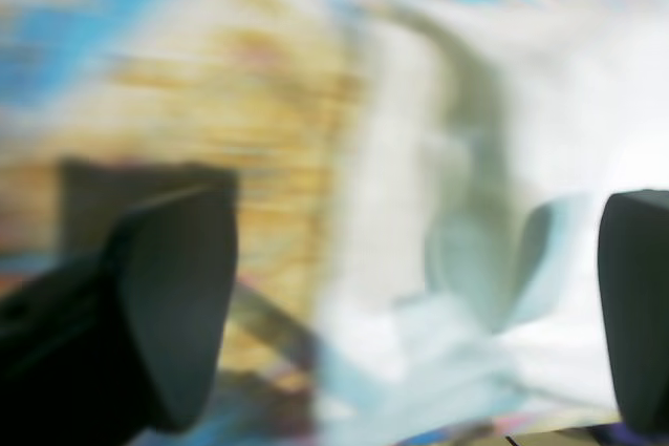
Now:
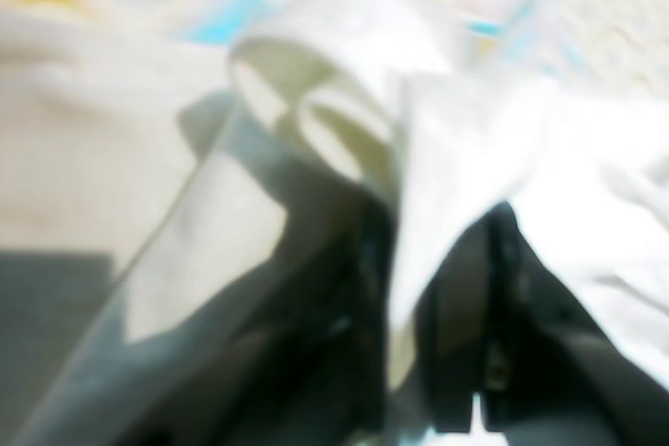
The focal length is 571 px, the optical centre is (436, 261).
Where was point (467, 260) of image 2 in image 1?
moved
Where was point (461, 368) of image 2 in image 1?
moved
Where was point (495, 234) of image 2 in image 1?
on the gripper
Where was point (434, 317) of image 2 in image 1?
moved
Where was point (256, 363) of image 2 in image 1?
on the gripper
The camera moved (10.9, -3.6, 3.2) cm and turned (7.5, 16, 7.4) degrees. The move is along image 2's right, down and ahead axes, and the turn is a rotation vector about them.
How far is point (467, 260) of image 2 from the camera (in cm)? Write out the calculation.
Same point in image 1: it moved, so can't triangulate
Estimated depth ≈ 10.0 cm
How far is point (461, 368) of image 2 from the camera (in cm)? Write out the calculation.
Same point in image 1: it moved, so can't triangulate
Estimated depth ≈ 10.1 cm
